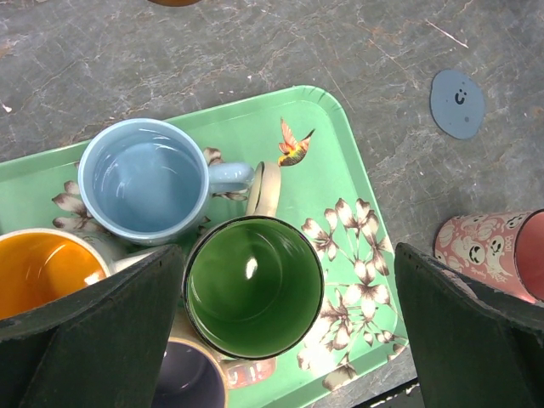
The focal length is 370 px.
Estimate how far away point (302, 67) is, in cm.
40.9
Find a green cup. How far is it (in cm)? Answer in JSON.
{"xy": [254, 272], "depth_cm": 36.0}
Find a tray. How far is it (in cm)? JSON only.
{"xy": [11, 195], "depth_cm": 31.8}
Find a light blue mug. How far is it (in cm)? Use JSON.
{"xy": [149, 182], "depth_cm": 34.7}
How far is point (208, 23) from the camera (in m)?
0.383
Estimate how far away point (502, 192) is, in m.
0.474
